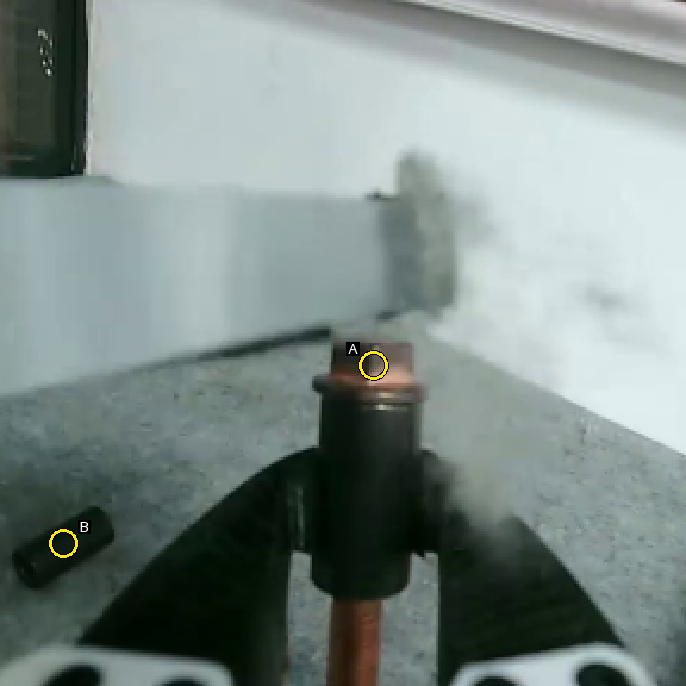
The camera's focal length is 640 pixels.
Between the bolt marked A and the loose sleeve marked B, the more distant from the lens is the loose sleeve.
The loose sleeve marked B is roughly 1.7 cm across.
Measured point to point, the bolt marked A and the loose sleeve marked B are 20.8 cm apart.
